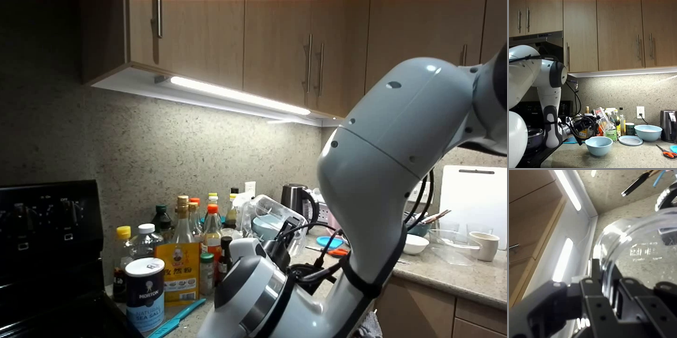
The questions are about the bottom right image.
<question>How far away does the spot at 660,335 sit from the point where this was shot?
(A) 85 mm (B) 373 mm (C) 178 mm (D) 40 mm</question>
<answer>A</answer>
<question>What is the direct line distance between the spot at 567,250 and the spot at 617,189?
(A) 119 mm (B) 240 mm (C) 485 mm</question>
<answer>C</answer>
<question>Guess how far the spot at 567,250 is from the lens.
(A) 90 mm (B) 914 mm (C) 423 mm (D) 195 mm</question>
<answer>B</answer>
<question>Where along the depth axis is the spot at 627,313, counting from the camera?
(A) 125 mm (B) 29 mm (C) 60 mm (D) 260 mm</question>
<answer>A</answer>
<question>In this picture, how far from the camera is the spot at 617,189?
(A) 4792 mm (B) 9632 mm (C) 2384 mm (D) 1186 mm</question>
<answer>D</answer>
